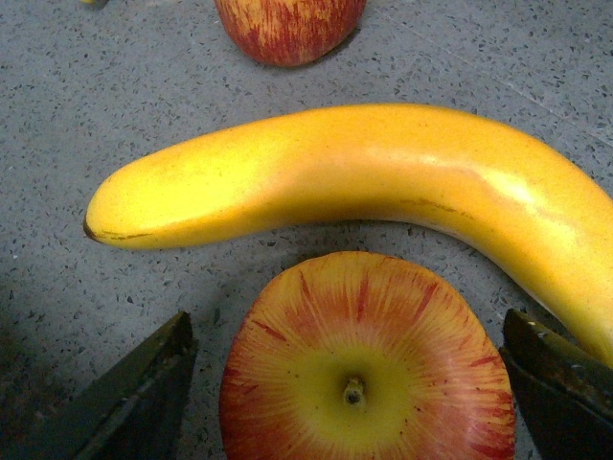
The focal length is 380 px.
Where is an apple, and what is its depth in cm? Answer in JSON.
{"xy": [362, 359], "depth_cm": 7.9}
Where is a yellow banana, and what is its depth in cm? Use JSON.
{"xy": [456, 172], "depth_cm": 11.5}
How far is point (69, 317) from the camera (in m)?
0.153
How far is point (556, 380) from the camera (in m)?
0.075
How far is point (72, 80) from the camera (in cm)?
19.3
